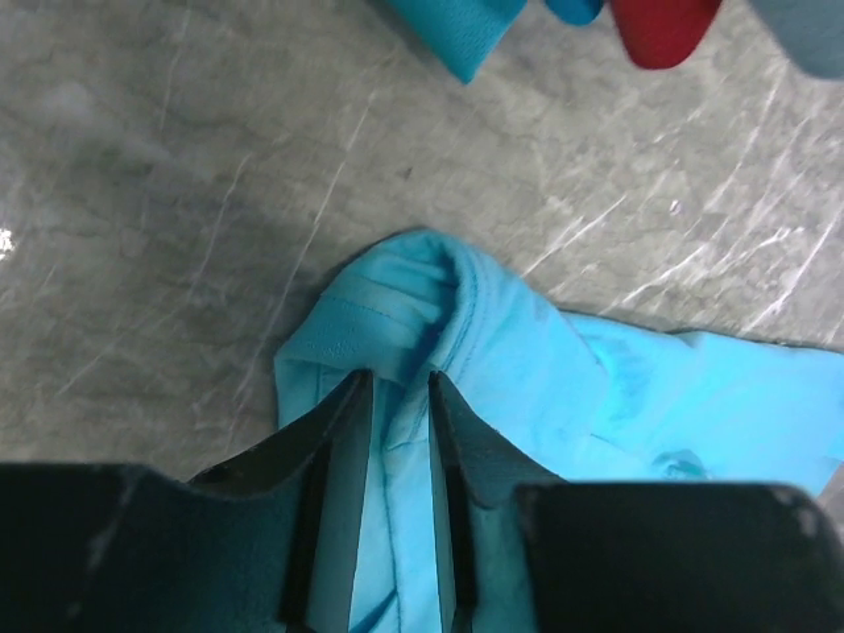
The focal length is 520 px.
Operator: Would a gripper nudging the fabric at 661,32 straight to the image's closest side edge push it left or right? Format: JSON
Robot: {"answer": "right"}
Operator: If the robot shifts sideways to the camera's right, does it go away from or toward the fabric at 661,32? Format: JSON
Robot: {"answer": "toward"}
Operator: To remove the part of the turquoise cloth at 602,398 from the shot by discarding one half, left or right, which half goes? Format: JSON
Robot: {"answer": "right"}
